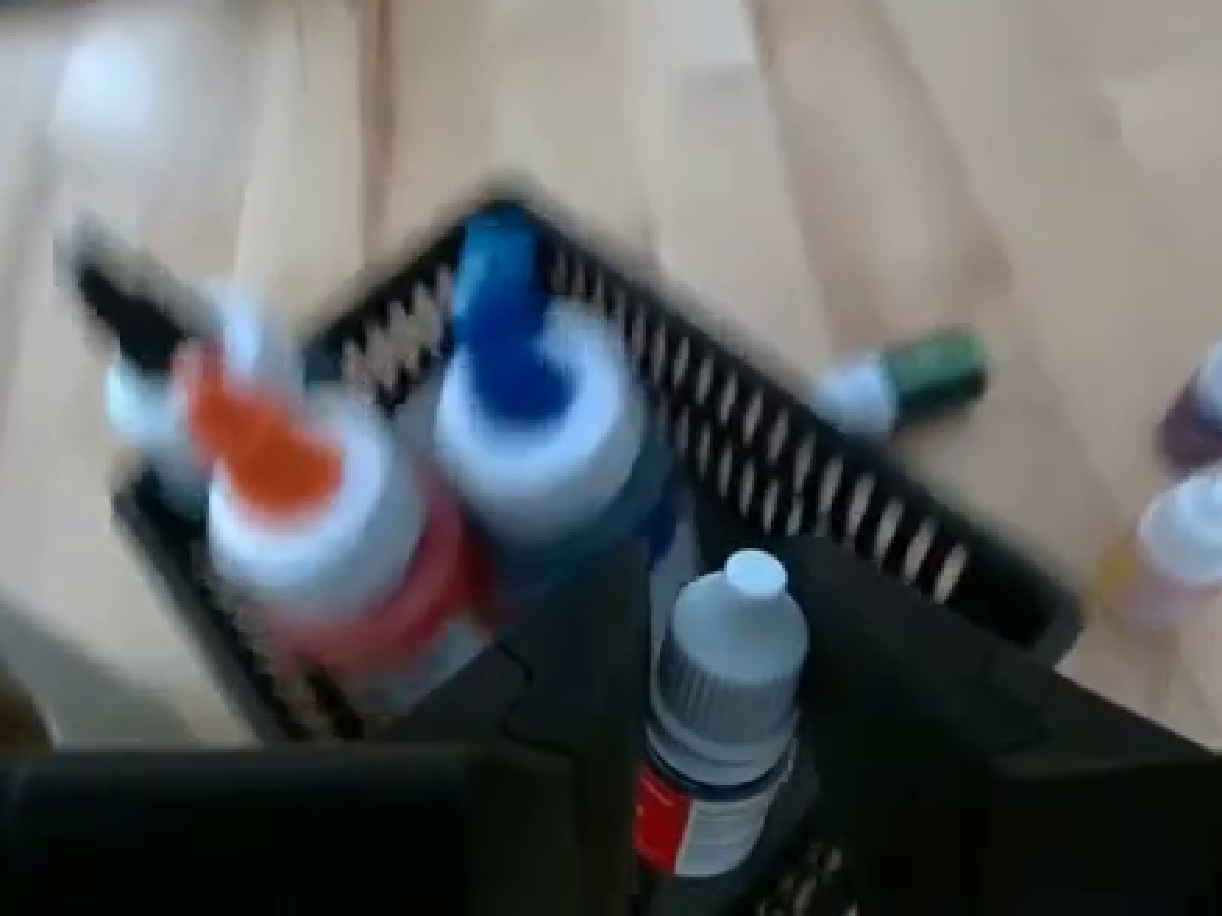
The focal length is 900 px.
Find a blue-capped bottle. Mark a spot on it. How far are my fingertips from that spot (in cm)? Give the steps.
Where the fingertips would meet: at (722, 580), depth ≈ 11.0 cm
Blue-capped bottle: at (549, 444), depth ≈ 12.5 cm
Ahead = object depth − fingertip depth = 12.5 − 11.0 = 1.5 cm
Right of the fingertips ≈ -2.2 cm
Down from the fingertips ≈ -1.6 cm
Straight-line distance = √(ahead² + right² + down²) = √(1.5² + (-2.2)² + (-1.6)²) = 3.1 cm
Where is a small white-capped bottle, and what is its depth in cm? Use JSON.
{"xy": [1178, 558], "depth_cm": 16.2}
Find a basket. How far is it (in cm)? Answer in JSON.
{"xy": [789, 480], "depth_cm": 18.6}
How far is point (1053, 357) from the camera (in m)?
0.23
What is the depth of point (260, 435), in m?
0.12
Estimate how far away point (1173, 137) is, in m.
0.26
